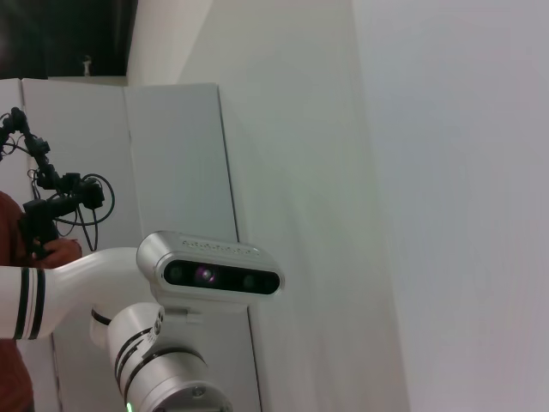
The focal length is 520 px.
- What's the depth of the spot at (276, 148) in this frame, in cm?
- Around 147.8 cm.
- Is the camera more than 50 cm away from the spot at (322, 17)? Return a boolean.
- True
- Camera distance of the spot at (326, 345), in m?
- 1.350 m, roughly.
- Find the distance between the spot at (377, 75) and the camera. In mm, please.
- It's roughly 779 mm from the lens.
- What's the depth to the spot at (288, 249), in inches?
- Its depth is about 58.5 in.
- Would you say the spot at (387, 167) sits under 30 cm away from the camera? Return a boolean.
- False
